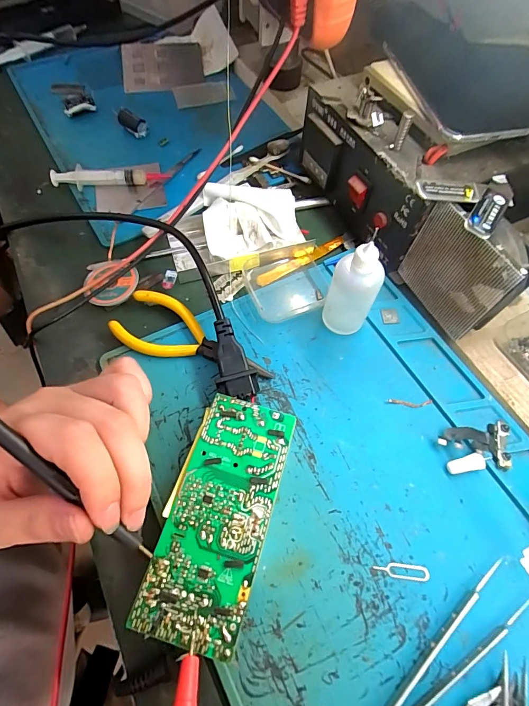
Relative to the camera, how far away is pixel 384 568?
0.731 ft

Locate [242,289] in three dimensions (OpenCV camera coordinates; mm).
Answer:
(-20, -56, 321)

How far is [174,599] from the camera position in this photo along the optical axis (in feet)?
0.63

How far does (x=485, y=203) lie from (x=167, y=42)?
470 millimetres

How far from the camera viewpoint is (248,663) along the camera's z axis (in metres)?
0.20

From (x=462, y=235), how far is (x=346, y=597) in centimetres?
24.3

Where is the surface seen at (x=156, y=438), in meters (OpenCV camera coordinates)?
(-0.075, 0.060, 0.257)

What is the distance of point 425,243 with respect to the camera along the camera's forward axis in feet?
0.93

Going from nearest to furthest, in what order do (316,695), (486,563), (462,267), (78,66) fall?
1. (316,695)
2. (486,563)
3. (462,267)
4. (78,66)

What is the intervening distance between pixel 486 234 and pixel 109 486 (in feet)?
0.85

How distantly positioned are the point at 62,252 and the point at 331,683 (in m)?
0.38

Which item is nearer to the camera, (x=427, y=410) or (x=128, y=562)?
(x=128, y=562)

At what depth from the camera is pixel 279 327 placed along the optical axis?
302 mm

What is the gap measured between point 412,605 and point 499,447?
119 millimetres

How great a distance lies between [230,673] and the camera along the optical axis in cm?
19.7

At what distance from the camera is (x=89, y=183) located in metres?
0.37

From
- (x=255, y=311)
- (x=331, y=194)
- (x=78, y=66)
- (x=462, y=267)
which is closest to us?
(x=462, y=267)

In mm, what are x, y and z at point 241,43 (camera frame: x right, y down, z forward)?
(-30, -400, 474)

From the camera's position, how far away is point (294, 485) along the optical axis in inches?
9.65

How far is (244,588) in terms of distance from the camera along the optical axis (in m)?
0.20

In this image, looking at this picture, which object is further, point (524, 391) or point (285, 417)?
point (524, 391)

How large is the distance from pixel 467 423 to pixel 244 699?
0.22 metres
